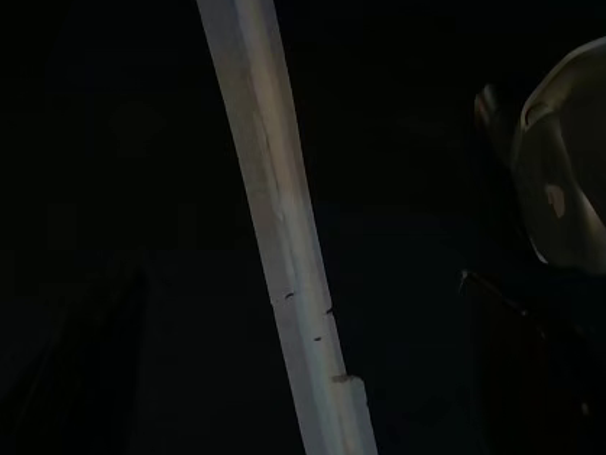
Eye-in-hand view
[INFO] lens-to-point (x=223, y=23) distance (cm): 50.1
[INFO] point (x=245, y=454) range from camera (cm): 58.6
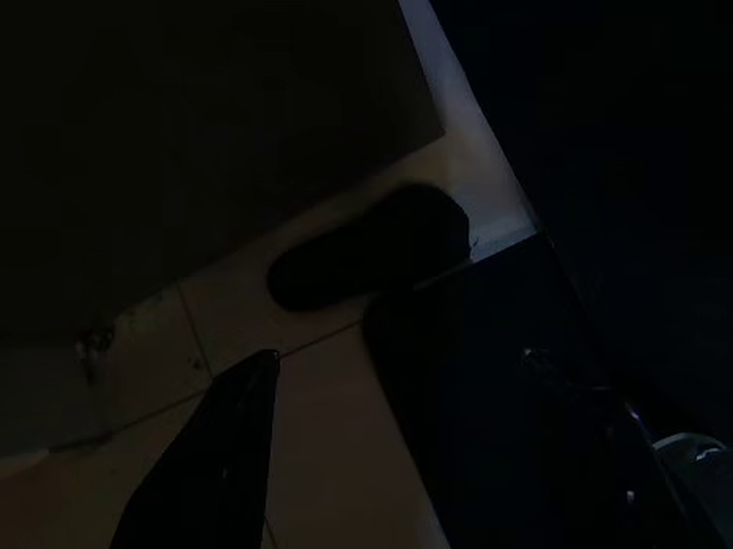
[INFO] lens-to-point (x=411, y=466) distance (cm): 64.9
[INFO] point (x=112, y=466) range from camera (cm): 74.5
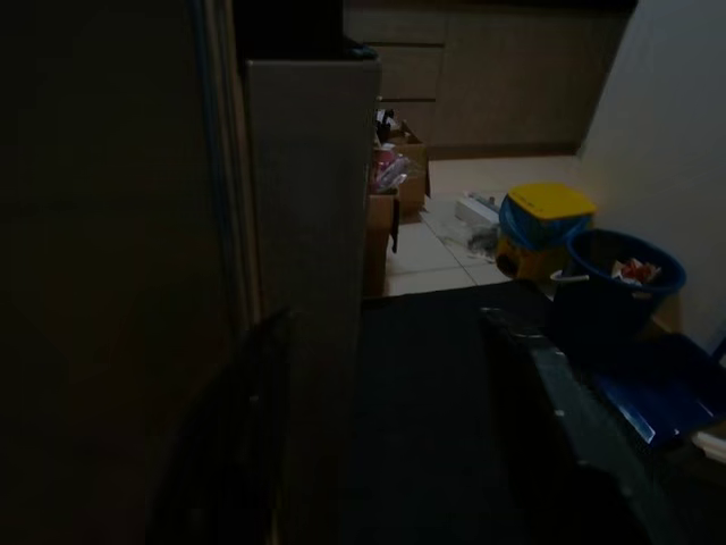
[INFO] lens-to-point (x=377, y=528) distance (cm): 90.5
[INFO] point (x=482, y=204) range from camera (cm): 181.6
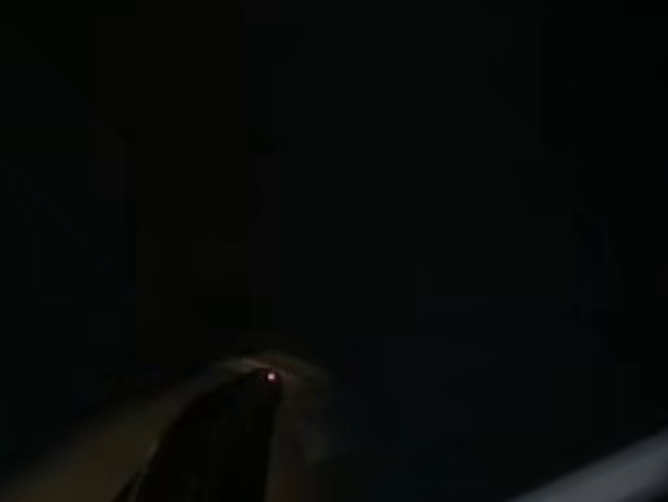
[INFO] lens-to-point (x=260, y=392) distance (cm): 10.3
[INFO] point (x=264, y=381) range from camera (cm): 10.6
